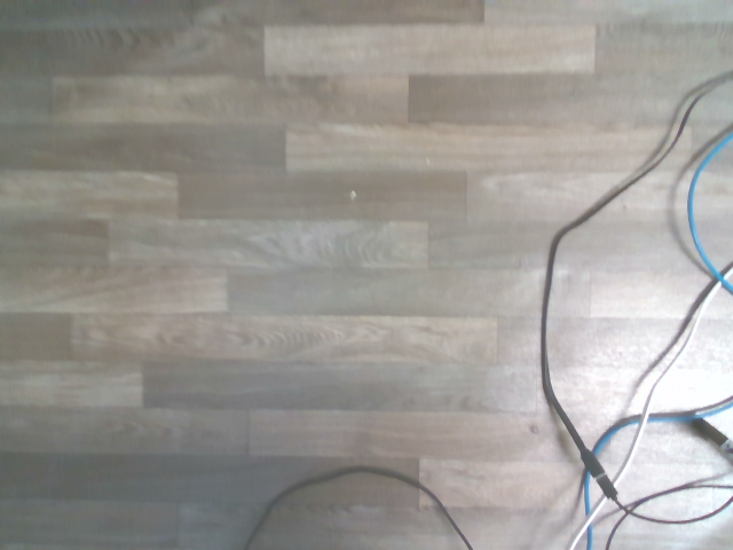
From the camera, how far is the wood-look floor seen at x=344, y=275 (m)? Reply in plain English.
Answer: Estimated at 0.961 m.
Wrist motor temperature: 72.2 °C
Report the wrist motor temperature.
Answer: 72.2 °C
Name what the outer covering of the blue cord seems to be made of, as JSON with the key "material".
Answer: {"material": "plastic"}
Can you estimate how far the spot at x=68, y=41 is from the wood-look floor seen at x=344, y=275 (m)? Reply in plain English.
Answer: I get 0.496 m.
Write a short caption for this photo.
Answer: Loose cables on a plank-patterned floor
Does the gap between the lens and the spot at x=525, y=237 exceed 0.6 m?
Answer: yes
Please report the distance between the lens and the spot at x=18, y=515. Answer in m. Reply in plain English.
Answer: Estimated at 1.003 m.
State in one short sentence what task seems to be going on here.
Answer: No clear task is under way; the camera is just looking down at the floor.
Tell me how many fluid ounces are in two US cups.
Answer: Two US cups hold 16 US fluid ounces.
